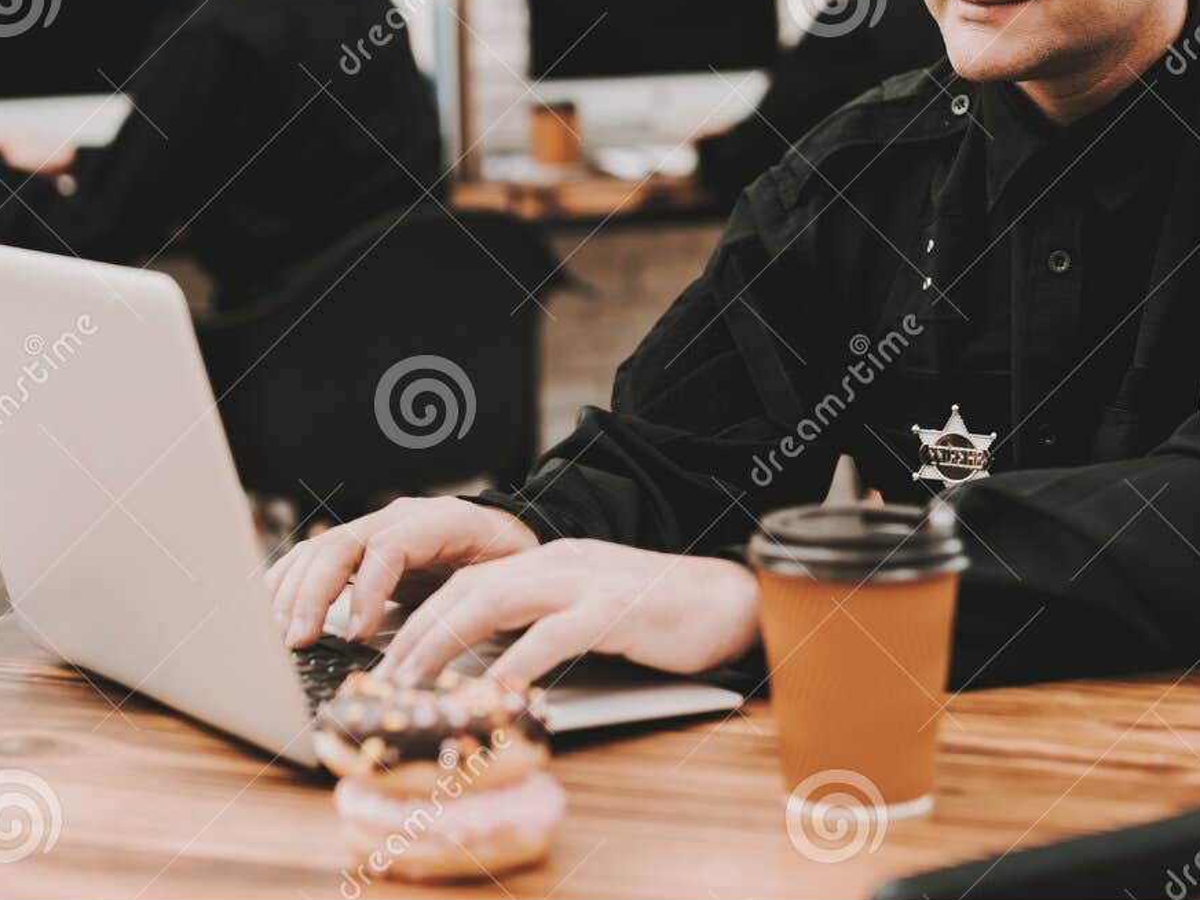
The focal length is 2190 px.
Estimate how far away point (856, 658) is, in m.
0.867
